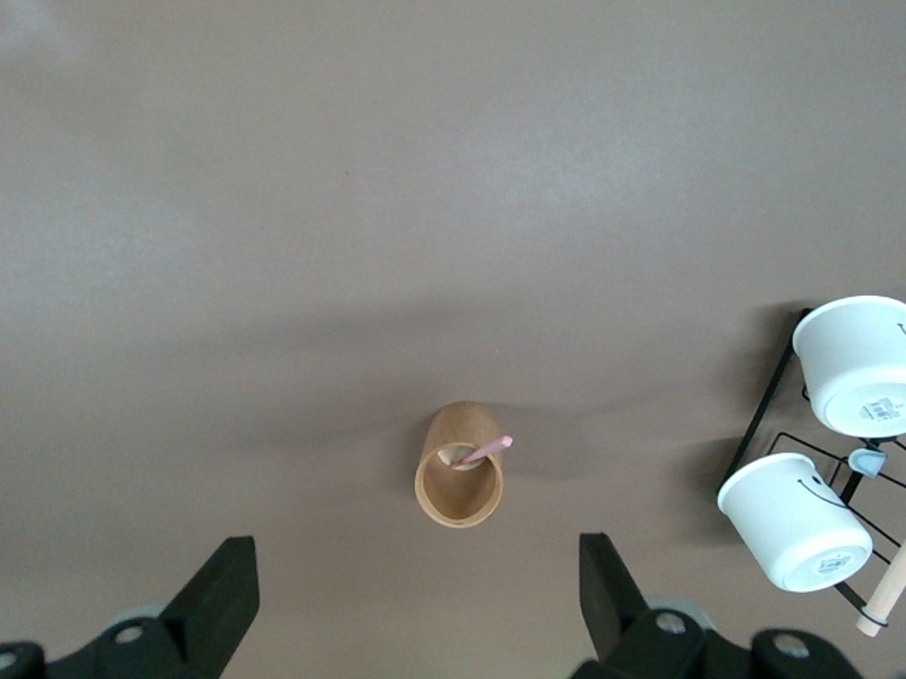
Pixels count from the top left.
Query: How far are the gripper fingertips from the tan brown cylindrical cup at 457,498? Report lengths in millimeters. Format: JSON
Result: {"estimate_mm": 389}
